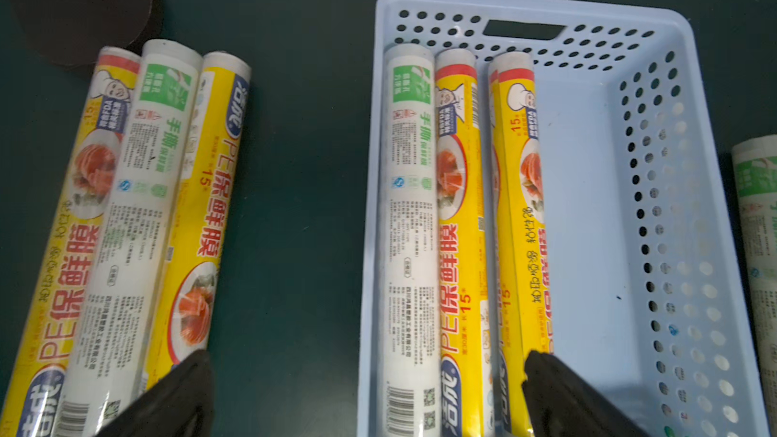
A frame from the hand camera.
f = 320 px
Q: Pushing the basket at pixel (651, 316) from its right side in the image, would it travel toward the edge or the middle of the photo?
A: the middle
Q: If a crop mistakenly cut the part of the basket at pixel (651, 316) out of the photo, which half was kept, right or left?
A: left
